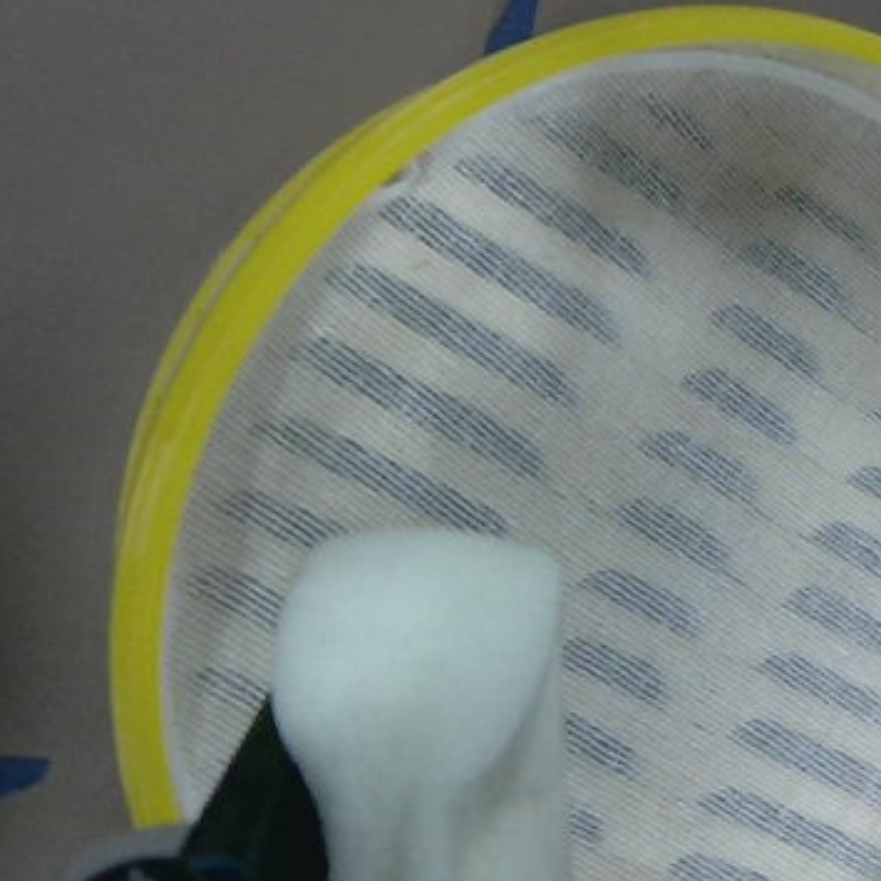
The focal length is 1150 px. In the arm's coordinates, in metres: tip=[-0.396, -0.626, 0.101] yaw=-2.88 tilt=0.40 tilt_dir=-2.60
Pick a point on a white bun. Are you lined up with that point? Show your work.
White bun: at (420, 683)
Spot straight below the gripper: (473, 552)
Error right in the picture ≈ -0.037 m
Error up in the picture ≈ 0.011 m (measured in the arm's xy plane; from this camera angle, the point appears below the landing spot)
Picture right, in the arm's axes = (cos(yaw), sin(yaw)) = (cos(-2.88), sin(-2.88)) = (-0.966, -0.259)
Picture up, in the arm's axes = (-sin(yaw), cos(yaw)) = (0.259, -0.966)
Move = error right · picture right + error up · picture up = -0.037 · (-0.966, -0.259) + 0.011 · (0.259, -0.966) = (0.039, -0.001) m
Goal = tip + move = (-0.396, -0.626) + (0.039, -0.001) = (-0.357, -0.627) m
Length of the move = √(0.039² + (-0.001)²) = 0.039 m
Lined up (within 0.02 m)? 0.039 ≥ 0.02, so no
